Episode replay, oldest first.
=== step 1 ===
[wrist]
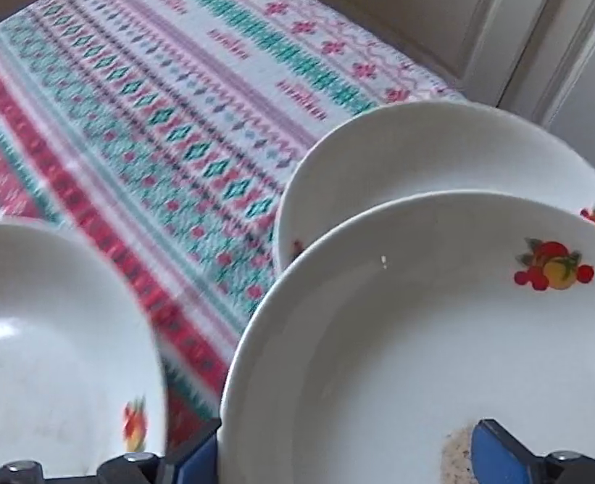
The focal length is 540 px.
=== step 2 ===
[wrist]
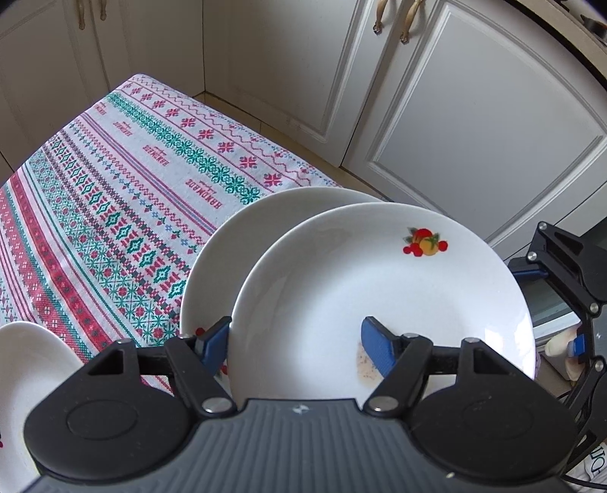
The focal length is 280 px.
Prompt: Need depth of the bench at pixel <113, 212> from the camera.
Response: About 19.5 cm from the camera.

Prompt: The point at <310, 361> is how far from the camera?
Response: Roughly 15.1 cm from the viewpoint.

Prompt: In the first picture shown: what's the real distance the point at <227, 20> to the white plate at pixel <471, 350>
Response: Straight line: 28.4 cm.

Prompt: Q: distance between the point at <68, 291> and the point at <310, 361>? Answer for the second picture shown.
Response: Just about 18.9 cm.

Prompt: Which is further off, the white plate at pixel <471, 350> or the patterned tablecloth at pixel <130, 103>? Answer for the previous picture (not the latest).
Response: Farther: the patterned tablecloth

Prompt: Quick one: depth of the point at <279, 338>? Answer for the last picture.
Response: 15.0 cm or so.

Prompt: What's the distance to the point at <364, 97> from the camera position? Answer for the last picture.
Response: 61.1 cm from the camera.

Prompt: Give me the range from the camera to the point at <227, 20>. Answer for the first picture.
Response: Around 35.2 cm.

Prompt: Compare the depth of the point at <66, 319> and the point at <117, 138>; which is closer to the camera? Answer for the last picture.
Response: Looks like the point at <66, 319>.

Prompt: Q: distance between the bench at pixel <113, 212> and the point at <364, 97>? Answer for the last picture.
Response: The distance is about 63.1 cm.

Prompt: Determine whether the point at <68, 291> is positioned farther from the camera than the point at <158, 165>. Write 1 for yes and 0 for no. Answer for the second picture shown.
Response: 0

